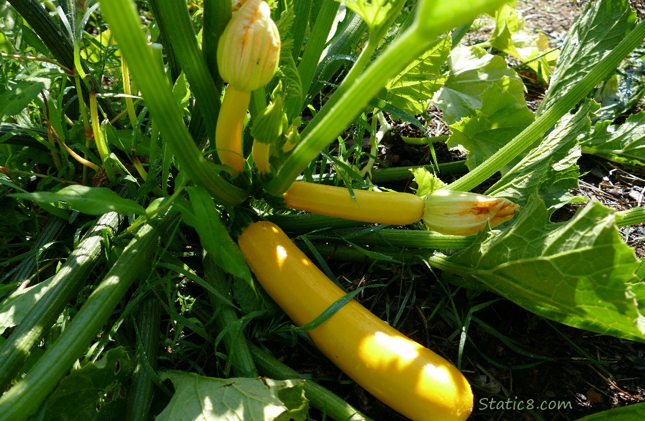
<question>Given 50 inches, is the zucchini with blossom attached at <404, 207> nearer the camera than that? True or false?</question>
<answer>True.</answer>
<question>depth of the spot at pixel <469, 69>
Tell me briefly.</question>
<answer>Around 29.0 inches.</answer>
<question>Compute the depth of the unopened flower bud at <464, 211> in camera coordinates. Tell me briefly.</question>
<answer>Depth: 21.1 inches.</answer>
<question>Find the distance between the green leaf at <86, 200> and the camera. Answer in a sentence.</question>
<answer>The depth is 17.9 inches.</answer>
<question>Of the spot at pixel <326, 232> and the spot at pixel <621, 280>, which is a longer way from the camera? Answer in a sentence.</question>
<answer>That would be the spot at pixel <326, 232>.</answer>
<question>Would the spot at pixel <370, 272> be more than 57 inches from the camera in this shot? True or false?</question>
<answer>False.</answer>
